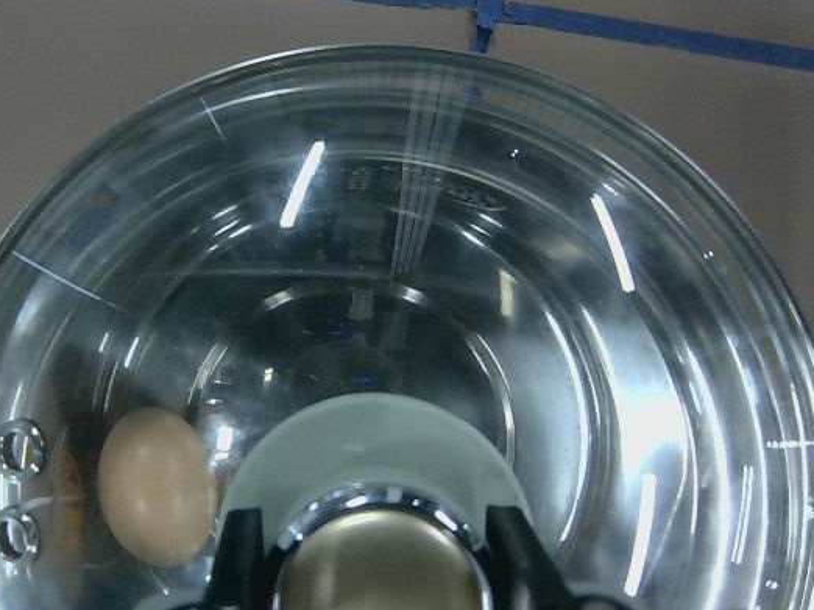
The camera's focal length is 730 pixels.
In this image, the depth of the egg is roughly 0.236 m.
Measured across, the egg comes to 0.037 m.
